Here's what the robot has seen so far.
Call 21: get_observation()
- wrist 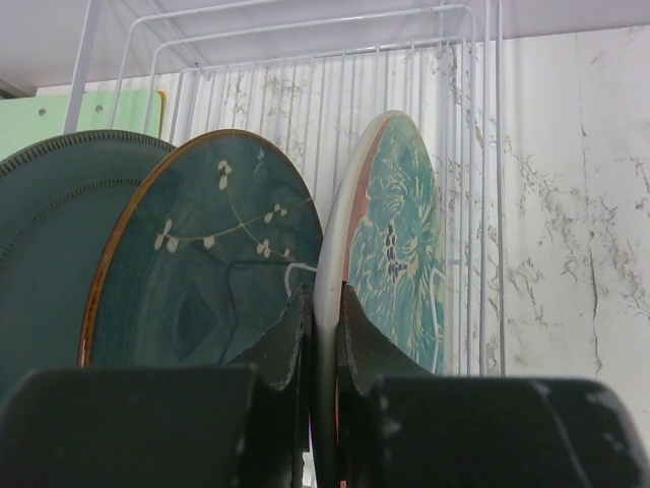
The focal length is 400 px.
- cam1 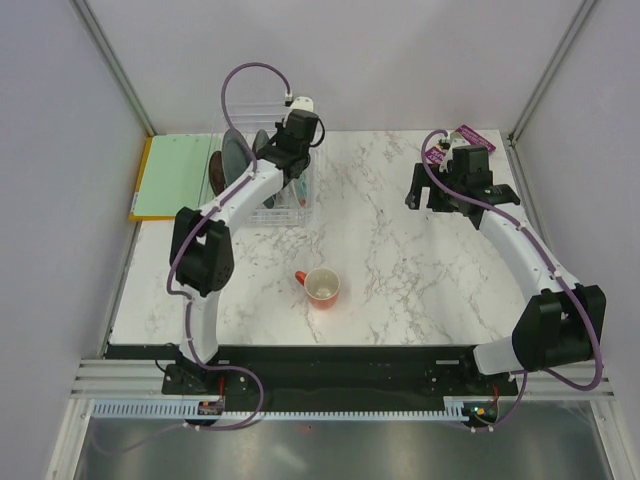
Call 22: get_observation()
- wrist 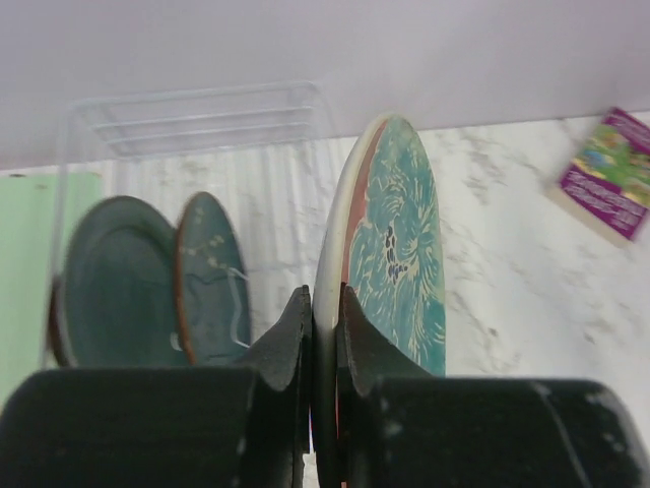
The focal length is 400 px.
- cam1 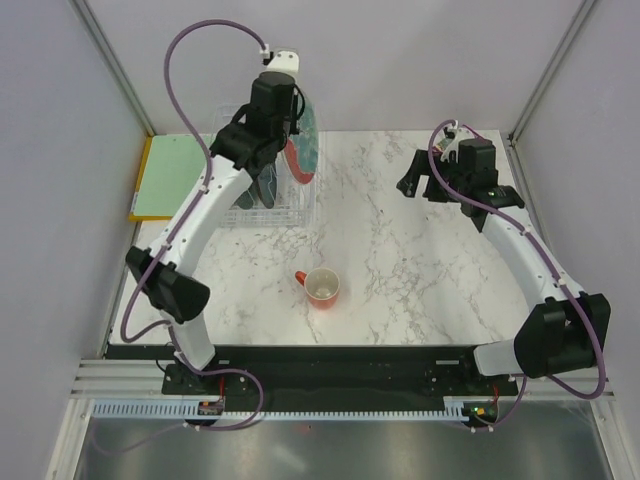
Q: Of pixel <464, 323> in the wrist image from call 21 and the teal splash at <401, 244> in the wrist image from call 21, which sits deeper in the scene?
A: Pixel <464, 323> in the wrist image from call 21
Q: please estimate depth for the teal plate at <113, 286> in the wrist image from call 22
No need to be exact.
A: Approximately 36 cm
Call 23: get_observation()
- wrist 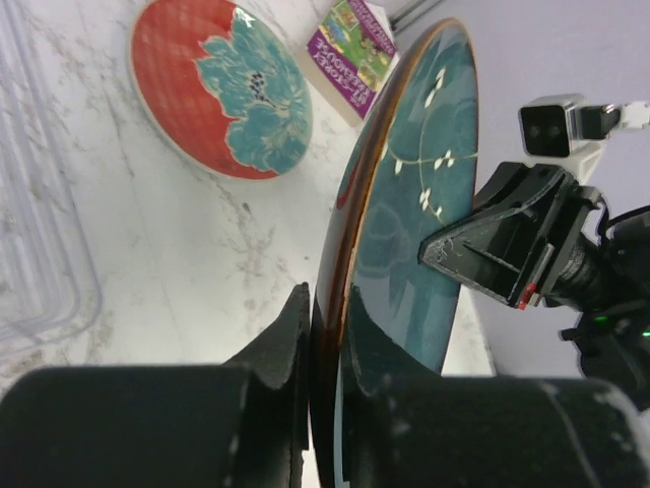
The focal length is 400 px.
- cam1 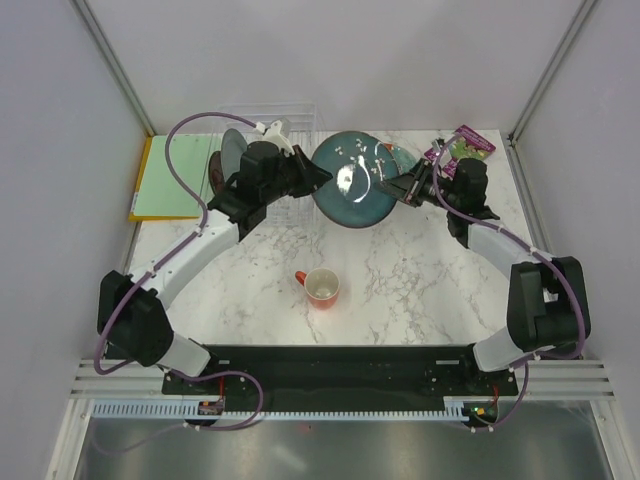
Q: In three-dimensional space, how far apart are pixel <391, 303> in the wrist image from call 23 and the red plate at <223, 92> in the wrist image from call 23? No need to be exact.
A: Approximately 34 cm
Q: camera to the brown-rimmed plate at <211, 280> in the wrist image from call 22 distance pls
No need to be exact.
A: Approximately 42 cm
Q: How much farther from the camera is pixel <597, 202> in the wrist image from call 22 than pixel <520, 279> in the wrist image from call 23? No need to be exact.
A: 29 cm
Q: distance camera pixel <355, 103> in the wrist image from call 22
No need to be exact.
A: Approximately 54 cm
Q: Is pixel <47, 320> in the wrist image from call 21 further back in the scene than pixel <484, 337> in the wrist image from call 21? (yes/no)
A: No
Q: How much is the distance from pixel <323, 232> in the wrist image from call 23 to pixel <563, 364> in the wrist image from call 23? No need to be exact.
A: Approximately 52 cm
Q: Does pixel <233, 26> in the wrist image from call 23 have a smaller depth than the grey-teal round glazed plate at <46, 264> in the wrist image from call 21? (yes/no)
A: No
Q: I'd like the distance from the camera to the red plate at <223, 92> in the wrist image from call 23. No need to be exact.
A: Approximately 44 cm
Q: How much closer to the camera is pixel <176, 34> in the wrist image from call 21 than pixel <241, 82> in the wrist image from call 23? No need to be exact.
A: 9 cm
